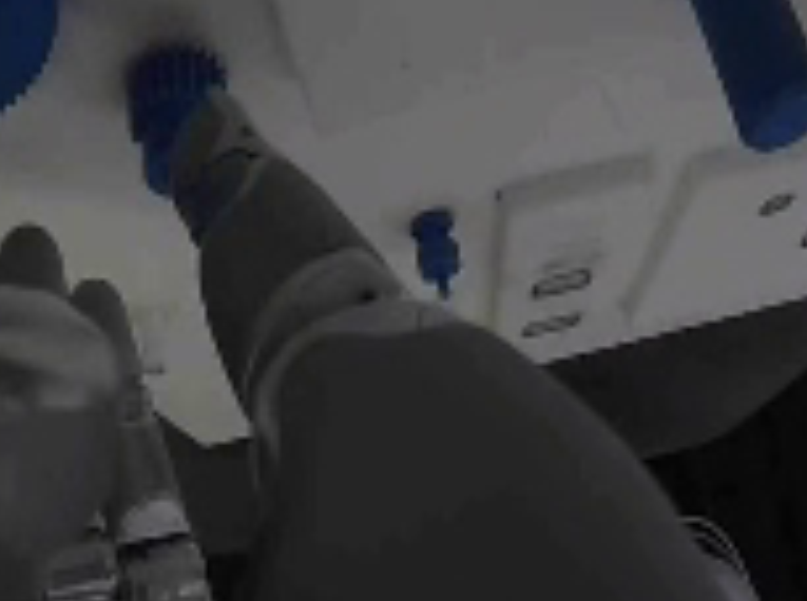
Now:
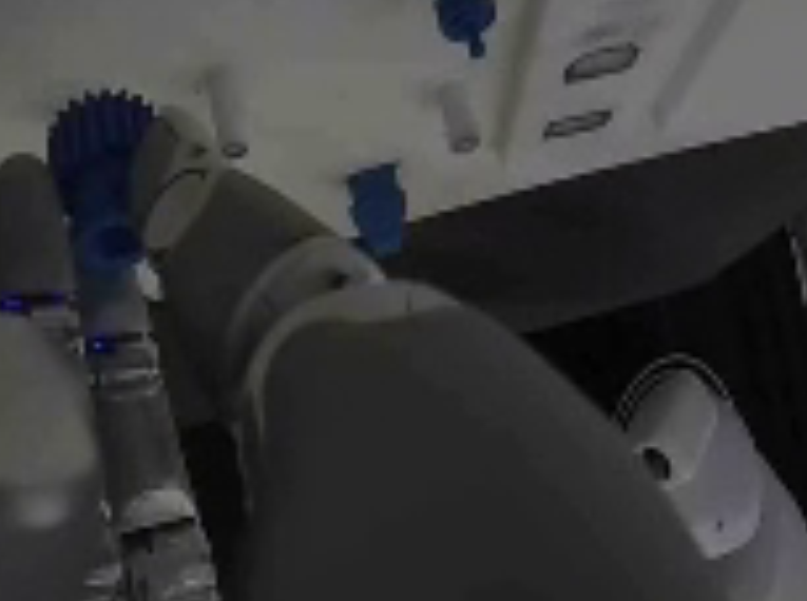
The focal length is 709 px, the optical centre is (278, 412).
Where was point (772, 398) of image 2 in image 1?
out of view
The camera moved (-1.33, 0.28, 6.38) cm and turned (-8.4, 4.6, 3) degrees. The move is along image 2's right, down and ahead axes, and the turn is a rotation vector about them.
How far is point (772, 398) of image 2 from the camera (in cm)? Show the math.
Match in image 1: out of view, so can't triangulate
Depth by eye ≈ 120.7 cm
